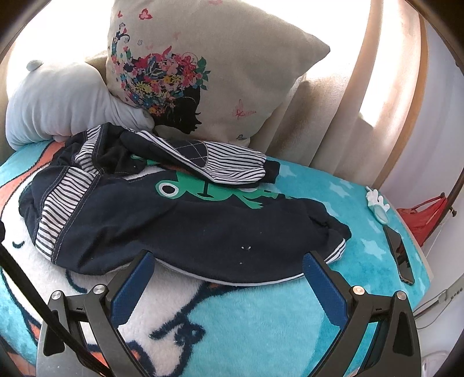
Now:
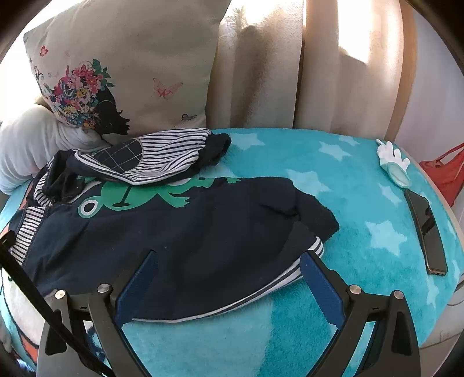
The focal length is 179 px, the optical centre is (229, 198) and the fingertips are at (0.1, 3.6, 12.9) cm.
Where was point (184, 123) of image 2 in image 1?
[235, 141]
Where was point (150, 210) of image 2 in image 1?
[232, 206]
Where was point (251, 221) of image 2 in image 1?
[306, 226]
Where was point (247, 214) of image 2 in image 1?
[304, 220]
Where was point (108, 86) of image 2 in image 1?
[200, 87]
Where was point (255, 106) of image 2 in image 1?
[289, 144]
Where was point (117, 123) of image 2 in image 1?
[187, 121]
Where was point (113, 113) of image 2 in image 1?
[190, 112]
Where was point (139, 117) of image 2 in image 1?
[210, 124]
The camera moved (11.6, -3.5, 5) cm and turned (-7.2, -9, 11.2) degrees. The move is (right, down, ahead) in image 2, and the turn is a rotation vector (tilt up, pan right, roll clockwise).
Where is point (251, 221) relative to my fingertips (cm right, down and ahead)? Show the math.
In image 1: (306, 226)
Lens distortion: too large to triangulate
Depth by eye: about 14.4 cm
Right of the camera = (x - centre x) * depth / focal length = (251 - 229) * 14.4 / 179 = 1.8 cm
Down from the camera = (y - centre y) * depth / focal length = (221 - 198) * 14.4 / 179 = 1.9 cm
From the fingertips = (right, down, depth) - fingertips = (1.8, 1.9, 14.4) - (0.1, 3.6, 12.9) = (1.7, -1.7, 1.5) cm
Between the fingers? no
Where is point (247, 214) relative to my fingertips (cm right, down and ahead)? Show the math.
In image 1: (304, 220)
Lens distortion: too large to triangulate
Depth by eye: about 14.7 cm
Right of the camera = (x - centre x) * depth / focal length = (247 - 229) * 14.7 / 179 = 1.5 cm
Down from the camera = (y - centre y) * depth / focal length = (214 - 198) * 14.7 / 179 = 1.3 cm
From the fingertips = (right, down, depth) - fingertips = (1.5, 1.3, 14.7) - (0.1, 3.6, 12.9) = (1.4, -2.3, 1.8) cm
Between the fingers? no
